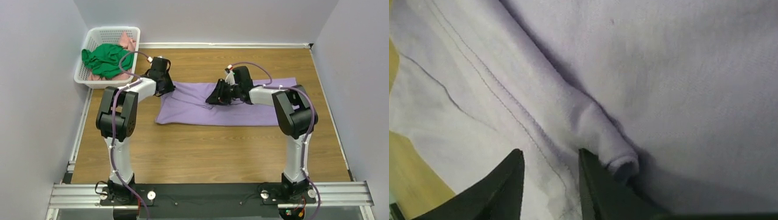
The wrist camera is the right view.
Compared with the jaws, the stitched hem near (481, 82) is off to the left.
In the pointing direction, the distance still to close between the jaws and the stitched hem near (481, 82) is 5.4 centimeters.
